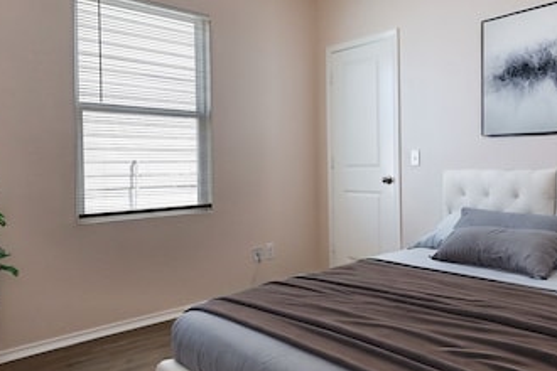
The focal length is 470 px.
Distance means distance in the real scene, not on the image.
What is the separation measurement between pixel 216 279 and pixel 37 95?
1.82 meters

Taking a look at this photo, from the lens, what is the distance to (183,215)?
3916 millimetres

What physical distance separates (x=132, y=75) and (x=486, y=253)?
2.79 m

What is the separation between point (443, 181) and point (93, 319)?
2.62 m

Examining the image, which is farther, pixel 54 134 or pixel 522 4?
pixel 54 134

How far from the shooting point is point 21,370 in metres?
3.13

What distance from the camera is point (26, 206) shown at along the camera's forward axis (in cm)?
334

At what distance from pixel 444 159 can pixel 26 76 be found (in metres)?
2.84

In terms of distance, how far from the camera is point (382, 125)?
12.9 ft

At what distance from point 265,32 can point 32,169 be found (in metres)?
2.10

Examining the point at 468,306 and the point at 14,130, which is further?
the point at 14,130

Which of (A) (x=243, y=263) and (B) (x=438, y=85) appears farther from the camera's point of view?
(A) (x=243, y=263)

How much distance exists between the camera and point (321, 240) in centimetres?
469

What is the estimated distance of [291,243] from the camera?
14.9 feet

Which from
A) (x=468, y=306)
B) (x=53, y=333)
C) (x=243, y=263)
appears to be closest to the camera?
(x=468, y=306)

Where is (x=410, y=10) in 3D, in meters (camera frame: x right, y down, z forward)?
(1.08, -1.42, 3.64)

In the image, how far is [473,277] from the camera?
7.14ft

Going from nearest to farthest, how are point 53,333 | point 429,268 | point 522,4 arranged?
1. point 429,268
2. point 522,4
3. point 53,333

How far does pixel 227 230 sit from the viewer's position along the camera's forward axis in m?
4.14

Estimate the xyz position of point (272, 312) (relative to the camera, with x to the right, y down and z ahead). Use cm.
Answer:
(0, 49, 190)

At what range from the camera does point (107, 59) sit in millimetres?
3625

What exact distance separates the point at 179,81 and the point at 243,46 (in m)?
0.65

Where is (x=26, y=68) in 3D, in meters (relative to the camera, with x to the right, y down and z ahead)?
(-1.51, -0.74, 3.32)
